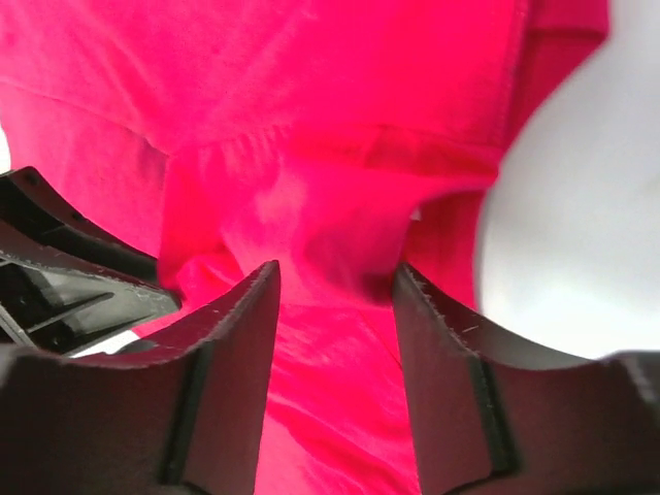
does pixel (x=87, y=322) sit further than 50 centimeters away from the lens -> no
